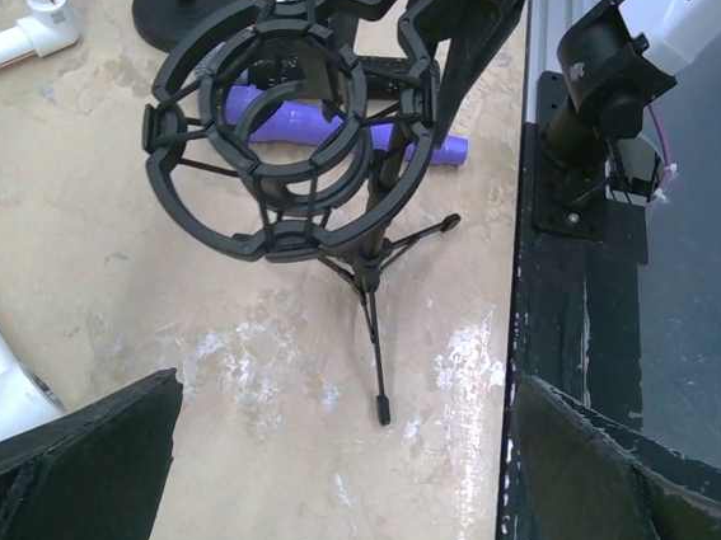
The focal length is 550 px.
Relative to the jaws, the side-to-side position of the purple microphone is 6.0 cm to the left.
In the pointing direction, the distance still to close between the jaws and the purple microphone is 35.8 cm.
